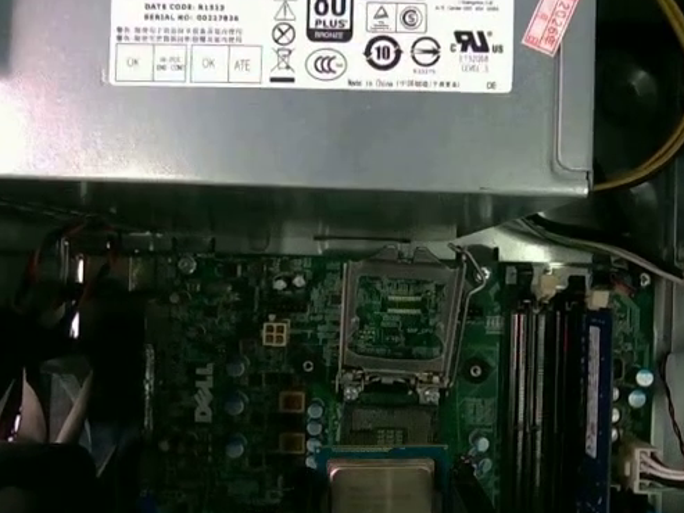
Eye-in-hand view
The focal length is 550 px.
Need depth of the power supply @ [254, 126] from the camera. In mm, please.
106 mm
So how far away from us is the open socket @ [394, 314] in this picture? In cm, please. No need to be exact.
25 cm
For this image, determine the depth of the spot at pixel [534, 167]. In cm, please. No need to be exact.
11 cm
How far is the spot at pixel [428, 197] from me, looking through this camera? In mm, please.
114 mm
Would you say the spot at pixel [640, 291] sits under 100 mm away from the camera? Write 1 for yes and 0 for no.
0
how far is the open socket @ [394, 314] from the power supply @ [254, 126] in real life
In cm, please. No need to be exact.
15 cm
